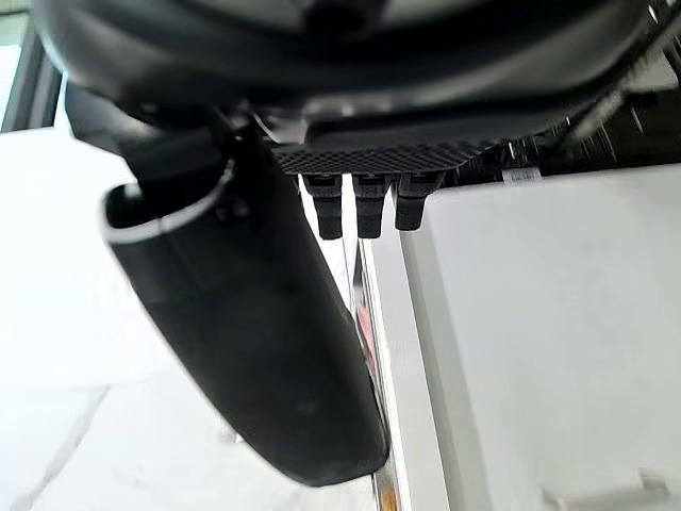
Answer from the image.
which one is more distant the spot at pixel (612, 256) or the spot at pixel (595, 473)
Reply in plain English.

In this photo, of the spot at pixel (612, 256) and the spot at pixel (595, 473), the more distant one is the spot at pixel (612, 256).

which one is more distant the spot at pixel (289, 454) or the spot at pixel (109, 303)
Reply in plain English.

In this photo, of the spot at pixel (289, 454) and the spot at pixel (109, 303), the more distant one is the spot at pixel (109, 303).

which one is more distant the spot at pixel (654, 355) or the spot at pixel (318, 62)
Reply in plain English.

In this photo, of the spot at pixel (654, 355) and the spot at pixel (318, 62), the more distant one is the spot at pixel (654, 355).

Distance of the spot at pixel (317, 294) from the lens in millimetres? A rough figure will do. Reply in plain English.

The scene depth at the spot at pixel (317, 294) is 62 millimeters.

Straight-line distance, the spot at pixel (317, 294) to the spot at pixel (318, 62) in millimetres? A rough figure will do. Reply in plain English.

The real-world distance between the spot at pixel (317, 294) and the spot at pixel (318, 62) is approximately 38 millimeters.

What distance separates the spot at pixel (595, 473) from the spot at pixel (654, 355) in millimetres? A rough figure will do. Reply in plain English.

Measured point to point, the spot at pixel (595, 473) and the spot at pixel (654, 355) are 165 millimeters apart.

